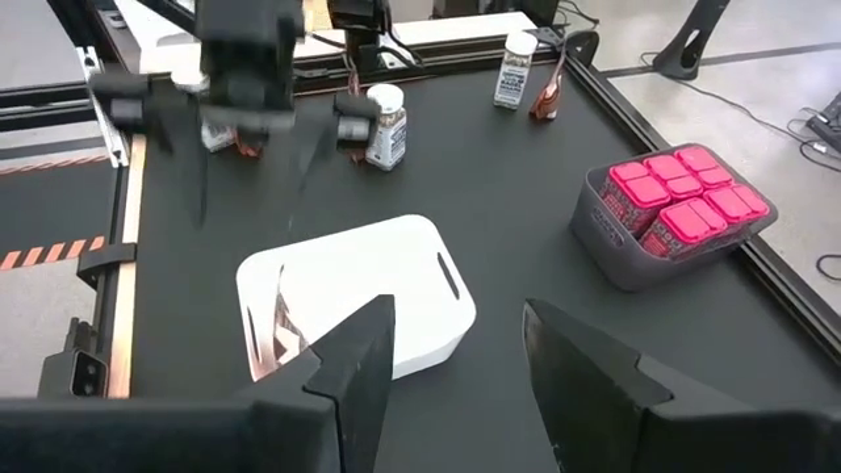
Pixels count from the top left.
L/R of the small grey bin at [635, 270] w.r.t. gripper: Right.
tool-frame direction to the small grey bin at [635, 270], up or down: Down.
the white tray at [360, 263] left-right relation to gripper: Left.
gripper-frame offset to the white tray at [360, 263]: 7.2 cm left; 11.3 cm down; 28.5 cm forward.
